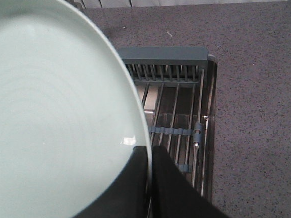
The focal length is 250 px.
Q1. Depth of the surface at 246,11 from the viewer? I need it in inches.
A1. 21.2 inches

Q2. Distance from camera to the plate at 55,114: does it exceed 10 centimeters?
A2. yep

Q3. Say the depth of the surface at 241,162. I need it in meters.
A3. 0.344 meters

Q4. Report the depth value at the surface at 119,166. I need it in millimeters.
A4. 151 millimeters

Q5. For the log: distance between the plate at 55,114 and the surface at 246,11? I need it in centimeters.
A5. 51.4 centimeters

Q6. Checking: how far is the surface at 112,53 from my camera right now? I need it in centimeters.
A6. 12.9 centimeters

